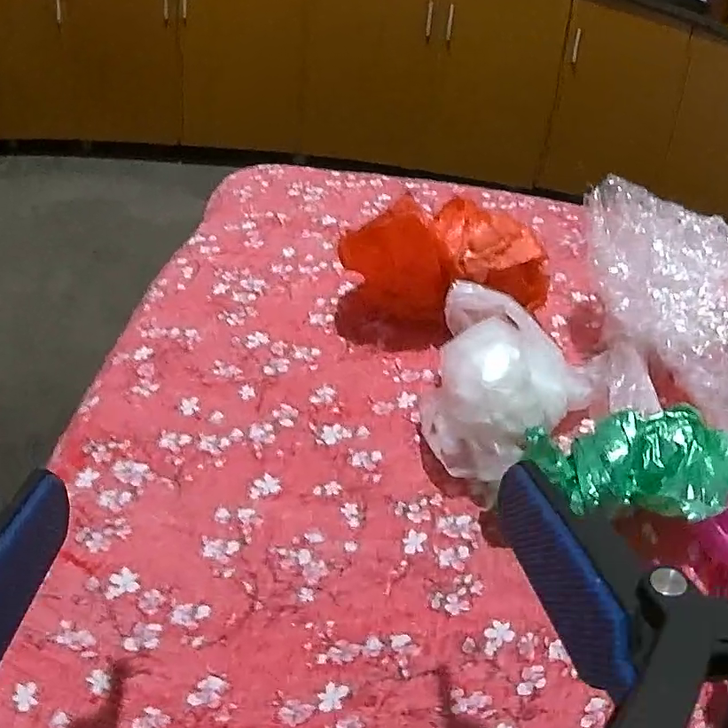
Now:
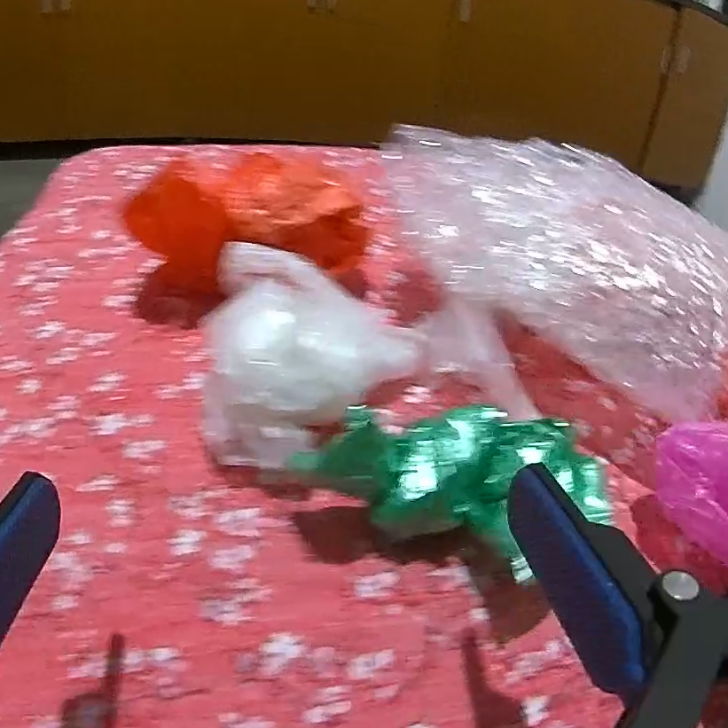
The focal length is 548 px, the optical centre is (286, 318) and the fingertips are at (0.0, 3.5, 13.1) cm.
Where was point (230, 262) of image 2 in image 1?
[454, 298]
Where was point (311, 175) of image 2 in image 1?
[511, 224]
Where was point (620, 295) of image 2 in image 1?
out of view
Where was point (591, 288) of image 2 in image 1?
[720, 345]
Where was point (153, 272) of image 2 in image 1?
[347, 294]
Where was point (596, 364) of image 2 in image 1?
[710, 410]
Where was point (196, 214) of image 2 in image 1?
[421, 250]
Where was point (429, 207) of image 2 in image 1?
[616, 258]
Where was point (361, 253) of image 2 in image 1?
[543, 298]
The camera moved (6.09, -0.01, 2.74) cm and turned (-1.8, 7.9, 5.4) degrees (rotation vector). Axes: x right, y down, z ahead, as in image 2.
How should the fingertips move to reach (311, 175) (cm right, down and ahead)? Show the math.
In image 1: (511, 224)
Lens distortion: too large to triangulate
Depth by eye: about 24.7 cm
Right of the camera: about 1.2 cm
Down from the camera: about -6.6 cm
From the fingertips = (right, down, depth) - fingertips = (1.2, -6.6, 24.7) - (0.0, 3.5, 13.1) = (1.2, -10.1, 11.6) cm
If I closed now, would that point be between the fingertips? no
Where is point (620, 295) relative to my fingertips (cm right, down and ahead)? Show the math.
In image 1: out of view, so can't triangulate
Depth by eye: about 17.1 cm
Right of the camera: about 12.0 cm
Down from the camera: about -0.8 cm
From the fingertips = (right, down, depth) - fingertips = (12.0, -0.8, 17.1) - (0.0, 3.5, 13.1) = (12.0, -4.3, 4.0) cm
If I closed now, would that point be between the fingertips? no
